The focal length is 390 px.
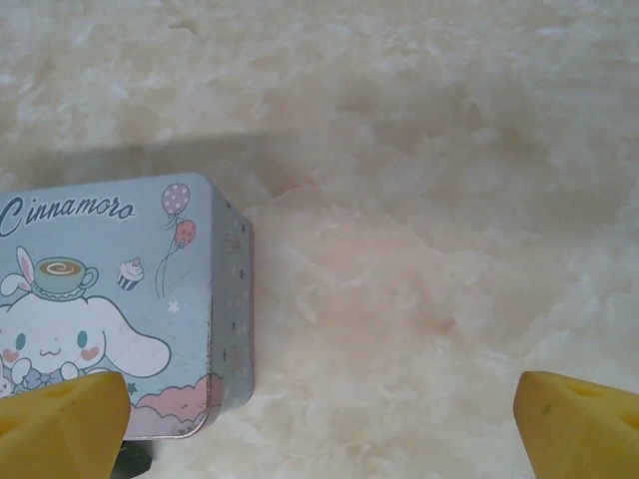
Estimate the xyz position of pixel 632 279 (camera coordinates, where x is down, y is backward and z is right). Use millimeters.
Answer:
(21, -230, 186)

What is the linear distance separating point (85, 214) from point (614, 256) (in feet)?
1.001

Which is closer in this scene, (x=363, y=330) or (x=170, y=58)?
(x=363, y=330)

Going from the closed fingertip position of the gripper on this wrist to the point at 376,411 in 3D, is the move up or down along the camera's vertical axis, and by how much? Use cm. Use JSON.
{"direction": "down", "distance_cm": 6.5}

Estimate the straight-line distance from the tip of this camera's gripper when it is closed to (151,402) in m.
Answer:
0.122

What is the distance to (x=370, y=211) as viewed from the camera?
0.264 meters

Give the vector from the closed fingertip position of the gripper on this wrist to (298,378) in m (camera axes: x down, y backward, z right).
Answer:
(0.049, -0.151, -0.014)

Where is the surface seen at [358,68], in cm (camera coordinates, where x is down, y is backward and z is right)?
(-13.1, -29.2, 2.9)

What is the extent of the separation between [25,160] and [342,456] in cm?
33.1

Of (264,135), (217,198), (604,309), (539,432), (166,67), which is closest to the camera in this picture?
(539,432)

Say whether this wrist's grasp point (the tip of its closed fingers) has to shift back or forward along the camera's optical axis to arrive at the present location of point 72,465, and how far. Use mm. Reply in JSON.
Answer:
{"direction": "back", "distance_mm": 19}

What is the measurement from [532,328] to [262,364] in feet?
0.546

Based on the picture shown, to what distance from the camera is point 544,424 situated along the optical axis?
8.3 centimetres

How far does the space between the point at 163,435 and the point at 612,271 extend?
10.32 inches

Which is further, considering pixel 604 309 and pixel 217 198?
pixel 604 309

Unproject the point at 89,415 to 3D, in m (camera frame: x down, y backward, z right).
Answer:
(0.035, -0.079, -0.047)

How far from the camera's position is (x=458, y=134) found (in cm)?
26.8

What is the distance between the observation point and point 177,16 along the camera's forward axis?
32.9 centimetres

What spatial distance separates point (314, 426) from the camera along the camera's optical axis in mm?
237

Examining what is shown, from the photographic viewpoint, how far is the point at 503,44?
27.9cm

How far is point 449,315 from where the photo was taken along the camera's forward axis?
0.790 ft

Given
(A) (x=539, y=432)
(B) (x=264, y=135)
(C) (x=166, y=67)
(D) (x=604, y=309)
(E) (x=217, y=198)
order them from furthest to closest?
(C) (x=166, y=67) > (B) (x=264, y=135) > (D) (x=604, y=309) > (E) (x=217, y=198) > (A) (x=539, y=432)

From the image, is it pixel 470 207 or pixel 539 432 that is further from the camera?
pixel 470 207

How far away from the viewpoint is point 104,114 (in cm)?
31.6

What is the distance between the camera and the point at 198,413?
17.5 cm

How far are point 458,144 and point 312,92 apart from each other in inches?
4.46

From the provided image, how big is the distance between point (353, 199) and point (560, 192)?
13.2cm
